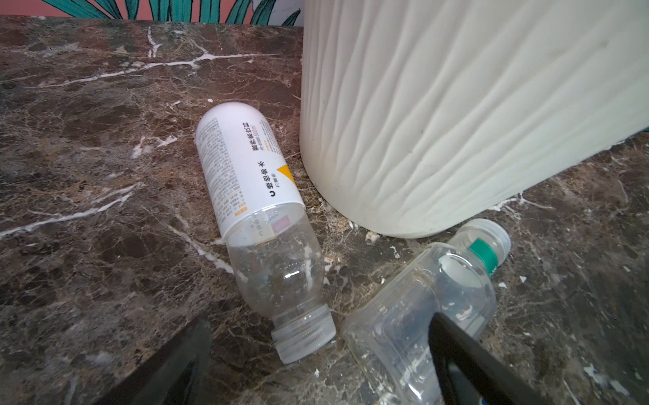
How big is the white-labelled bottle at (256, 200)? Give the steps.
Actual size ≈ 18.1 cm
Edge pixels: (225, 103), (307, 354)
Apparent size = √((307 - 225)² + (354 - 103)²) = 264 px
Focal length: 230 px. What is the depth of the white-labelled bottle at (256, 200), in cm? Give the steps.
Distance = focal length × actual size / apparent size = 230 × 18.1 / 264 = 15.8 cm
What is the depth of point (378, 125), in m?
0.133
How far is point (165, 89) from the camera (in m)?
0.277
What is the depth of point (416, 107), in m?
0.112
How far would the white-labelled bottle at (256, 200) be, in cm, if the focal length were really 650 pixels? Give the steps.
Distance = focal length × actual size / apparent size = 650 × 18.1 / 264 = 44.6 cm
